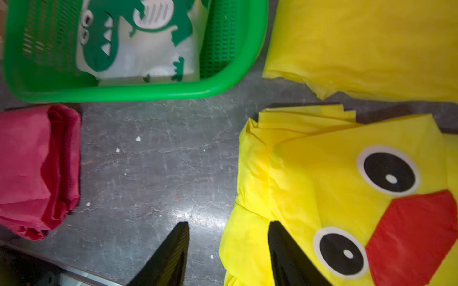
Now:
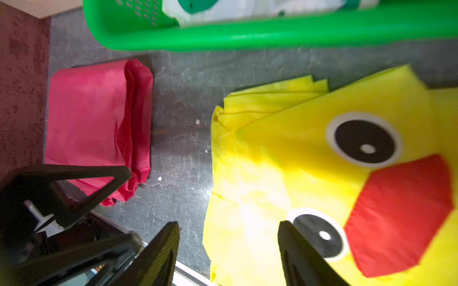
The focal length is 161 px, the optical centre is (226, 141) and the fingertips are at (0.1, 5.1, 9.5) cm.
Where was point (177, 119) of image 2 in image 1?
[101, 149]
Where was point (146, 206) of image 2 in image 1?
[76, 232]
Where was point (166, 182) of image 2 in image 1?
[94, 206]
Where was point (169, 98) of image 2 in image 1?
[94, 133]
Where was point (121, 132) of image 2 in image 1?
[46, 166]
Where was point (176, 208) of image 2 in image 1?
[103, 229]
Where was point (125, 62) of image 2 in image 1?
[48, 107]
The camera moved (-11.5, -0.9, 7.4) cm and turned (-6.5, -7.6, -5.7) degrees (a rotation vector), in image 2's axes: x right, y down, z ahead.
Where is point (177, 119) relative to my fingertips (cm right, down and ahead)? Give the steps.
Same point in image 1: (101, 149)
Lens distortion: small
With the camera's turn undone = (101, 149) rotated by (6.5, 7.6, 5.7) degrees = (132, 120)
Disparity in x = 132 − 177 = -45 px
Pixels from centre = 132 − 226 = -94 px
Depth = (focal length × move right − pixels from centre × move ahead) ÷ disparity = (161 × (-11.5) − (-94) × 7.4) ÷ (-45) = (-1851.5 − (-695.6)) ÷ (-45) = -1155.9 ÷ (-45) = 25.7 cm
Right of the camera ≈ -7.8 cm
Down from the camera ≈ -3.3 cm
From the fingertips = (right, down, depth) − fingertips = (-7.8, -3.3, 25.7) − (0.1, 5.1, 9.5) = (-7.9, -8.4, 16.2) cm
Between the fingers? no
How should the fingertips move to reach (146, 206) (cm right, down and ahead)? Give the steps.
Same point in image 1: (76, 232)
Lens distortion: small
With the camera's turn undone = (76, 232) rotated by (6.5, 7.6, 5.7) degrees = (111, 190)
Disparity in x = 111 − 146 = -35 px
Pixels from centre = 111 − 226 = -115 px
Depth = (focal length × move right − pixels from centre × move ahead) ÷ disparity = (161 × (-11.5) − (-115) × 7.4) ÷ (-35) = (-1851.5 − (-851)) ÷ (-35) = -1000.5 ÷ (-35) = 28.6 cm
Right of the camera ≈ -14.2 cm
Down from the camera ≈ 10.7 cm
From the fingertips = (right, down, depth) − fingertips = (-14.2, 10.7, 28.6) − (0.1, 5.1, 9.5) = (-14.3, 5.6, 19.1) cm
Between the fingers? no
